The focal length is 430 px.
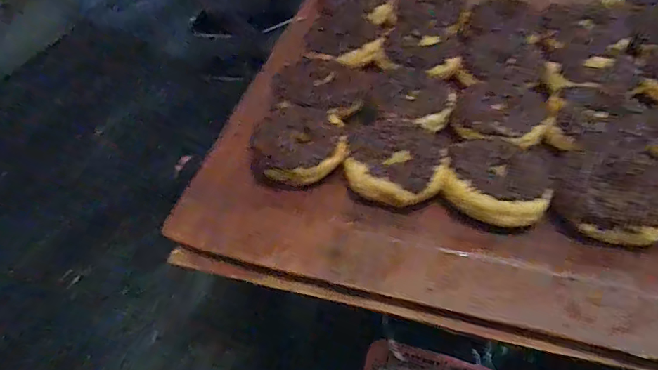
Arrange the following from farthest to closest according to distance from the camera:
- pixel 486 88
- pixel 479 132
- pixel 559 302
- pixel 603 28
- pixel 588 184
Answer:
pixel 603 28 > pixel 486 88 > pixel 479 132 > pixel 588 184 > pixel 559 302

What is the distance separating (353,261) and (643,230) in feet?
0.758

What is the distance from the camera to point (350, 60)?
0.504m

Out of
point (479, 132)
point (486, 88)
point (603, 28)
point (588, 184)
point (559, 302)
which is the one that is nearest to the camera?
point (559, 302)

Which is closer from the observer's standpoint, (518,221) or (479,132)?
(518,221)

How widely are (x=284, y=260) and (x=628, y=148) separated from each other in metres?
0.322

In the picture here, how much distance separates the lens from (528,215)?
0.354 m

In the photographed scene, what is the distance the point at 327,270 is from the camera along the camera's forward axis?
0.359 meters

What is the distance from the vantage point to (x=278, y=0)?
985 mm

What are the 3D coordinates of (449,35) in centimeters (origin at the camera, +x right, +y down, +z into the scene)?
(14.7, -18.3, 52.9)

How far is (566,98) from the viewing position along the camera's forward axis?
443 millimetres

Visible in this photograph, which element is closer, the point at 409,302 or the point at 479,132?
the point at 409,302

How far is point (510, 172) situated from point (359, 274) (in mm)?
160

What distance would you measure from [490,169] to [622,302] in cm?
14.1

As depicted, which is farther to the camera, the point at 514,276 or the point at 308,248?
the point at 308,248

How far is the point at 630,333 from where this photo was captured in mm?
311

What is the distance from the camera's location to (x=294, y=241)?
0.382 metres

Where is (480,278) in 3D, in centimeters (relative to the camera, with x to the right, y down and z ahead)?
(12.0, 7.4, 33.8)

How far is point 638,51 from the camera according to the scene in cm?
48.6

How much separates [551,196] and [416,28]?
11.04 inches

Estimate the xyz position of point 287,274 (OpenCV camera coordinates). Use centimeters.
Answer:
(-3.5, 7.6, 36.1)

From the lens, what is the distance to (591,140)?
40.0 centimetres

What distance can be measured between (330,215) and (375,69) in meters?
0.198
